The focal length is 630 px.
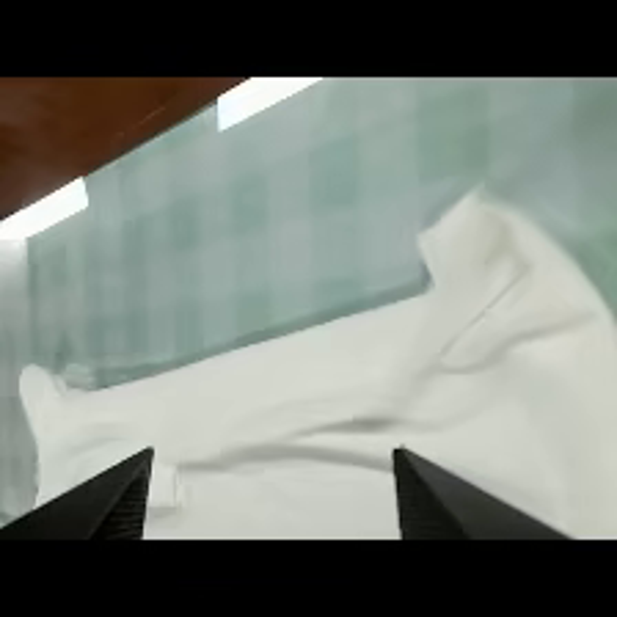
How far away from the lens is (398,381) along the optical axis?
33.9 centimetres

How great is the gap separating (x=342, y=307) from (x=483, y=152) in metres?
0.114

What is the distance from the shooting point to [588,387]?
0.267m

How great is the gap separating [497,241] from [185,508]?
31.8 centimetres

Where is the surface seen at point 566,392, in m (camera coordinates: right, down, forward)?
(0.130, 0.022, 0.275)

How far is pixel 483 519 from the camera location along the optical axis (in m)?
0.142

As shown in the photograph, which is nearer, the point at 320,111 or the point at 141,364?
the point at 320,111

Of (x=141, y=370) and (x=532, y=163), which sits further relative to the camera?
(x=141, y=370)

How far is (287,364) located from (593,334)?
18.8 centimetres

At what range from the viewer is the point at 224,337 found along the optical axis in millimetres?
456

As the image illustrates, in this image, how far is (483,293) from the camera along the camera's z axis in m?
0.302

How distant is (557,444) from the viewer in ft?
0.915

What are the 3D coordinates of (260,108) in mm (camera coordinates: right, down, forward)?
(-5, -157, 423)

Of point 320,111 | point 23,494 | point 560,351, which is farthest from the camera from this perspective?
point 23,494

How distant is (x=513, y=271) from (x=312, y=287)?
0.418ft

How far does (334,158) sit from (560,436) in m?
0.196

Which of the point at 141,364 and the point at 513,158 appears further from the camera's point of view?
the point at 141,364

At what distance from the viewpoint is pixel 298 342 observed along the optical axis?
39.7 cm

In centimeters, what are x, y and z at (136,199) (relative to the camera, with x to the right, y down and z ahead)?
(-11.4, -12.4, 54.8)

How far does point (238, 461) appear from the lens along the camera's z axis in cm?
44.0

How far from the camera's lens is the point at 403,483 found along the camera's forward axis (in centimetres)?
18.5

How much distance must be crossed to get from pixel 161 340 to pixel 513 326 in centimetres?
30.4

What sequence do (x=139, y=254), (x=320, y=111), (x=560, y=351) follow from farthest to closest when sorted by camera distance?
(x=139, y=254)
(x=320, y=111)
(x=560, y=351)
